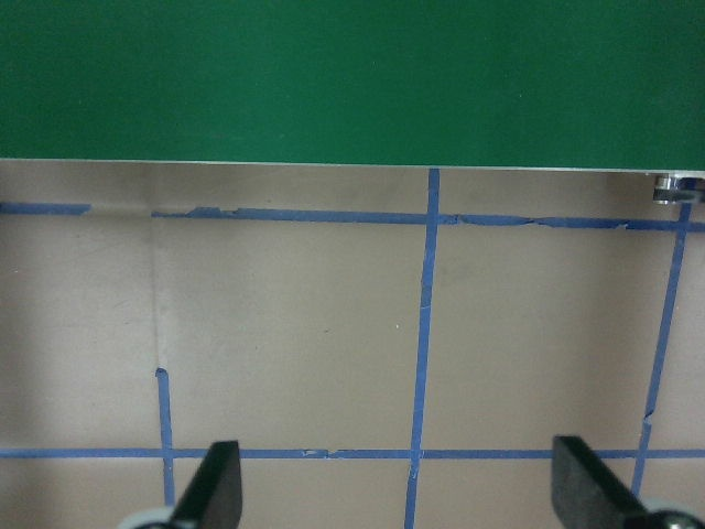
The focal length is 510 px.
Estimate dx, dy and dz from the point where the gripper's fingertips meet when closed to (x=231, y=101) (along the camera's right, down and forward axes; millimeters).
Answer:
(-99, -174, 205)

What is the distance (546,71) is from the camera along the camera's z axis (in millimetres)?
372

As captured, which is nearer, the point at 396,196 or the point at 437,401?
the point at 396,196

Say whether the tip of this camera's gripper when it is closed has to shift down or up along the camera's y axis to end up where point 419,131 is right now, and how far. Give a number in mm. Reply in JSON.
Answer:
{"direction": "up", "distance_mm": 155}

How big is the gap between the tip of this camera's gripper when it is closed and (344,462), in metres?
0.383

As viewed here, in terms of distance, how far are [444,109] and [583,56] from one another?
0.108m

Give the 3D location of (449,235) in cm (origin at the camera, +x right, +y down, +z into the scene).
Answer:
(8.7, -2.7, 47.0)

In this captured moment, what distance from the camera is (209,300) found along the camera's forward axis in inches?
18.54

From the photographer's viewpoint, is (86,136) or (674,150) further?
(674,150)

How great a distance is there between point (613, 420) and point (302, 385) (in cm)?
31.8

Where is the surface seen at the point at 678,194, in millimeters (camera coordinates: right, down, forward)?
(271, -59, 428)

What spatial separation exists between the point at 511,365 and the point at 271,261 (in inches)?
9.97

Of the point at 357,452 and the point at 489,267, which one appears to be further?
the point at 357,452

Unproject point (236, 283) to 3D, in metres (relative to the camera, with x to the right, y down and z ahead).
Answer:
(-0.108, 0.017, 0.469)

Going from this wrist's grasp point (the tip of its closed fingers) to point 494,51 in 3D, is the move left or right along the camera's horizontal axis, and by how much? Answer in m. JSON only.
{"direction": "right", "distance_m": 0.088}

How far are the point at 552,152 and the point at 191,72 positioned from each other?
0.269 meters

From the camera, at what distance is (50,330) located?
46.9 centimetres

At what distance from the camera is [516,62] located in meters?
0.369

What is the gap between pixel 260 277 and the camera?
0.468 metres

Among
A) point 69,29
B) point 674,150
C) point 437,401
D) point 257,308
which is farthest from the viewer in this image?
point 437,401

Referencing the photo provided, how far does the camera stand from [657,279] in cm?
49.0

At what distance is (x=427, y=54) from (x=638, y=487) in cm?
49.2

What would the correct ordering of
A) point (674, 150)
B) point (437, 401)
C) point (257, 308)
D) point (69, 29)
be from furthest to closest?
point (437, 401) > point (257, 308) > point (674, 150) > point (69, 29)

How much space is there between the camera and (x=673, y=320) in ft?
1.641

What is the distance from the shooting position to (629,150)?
15.23 inches

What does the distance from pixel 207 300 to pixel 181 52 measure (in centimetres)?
21.4

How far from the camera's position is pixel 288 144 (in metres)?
0.373
